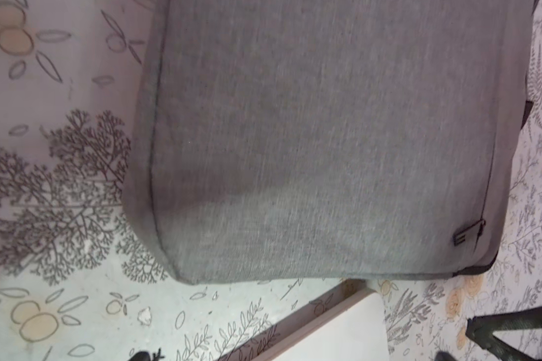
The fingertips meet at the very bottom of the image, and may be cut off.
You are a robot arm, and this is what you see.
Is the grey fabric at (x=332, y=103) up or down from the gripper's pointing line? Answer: up
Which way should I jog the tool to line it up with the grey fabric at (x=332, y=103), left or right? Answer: right
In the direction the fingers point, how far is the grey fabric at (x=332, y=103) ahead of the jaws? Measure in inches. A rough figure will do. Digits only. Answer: 3
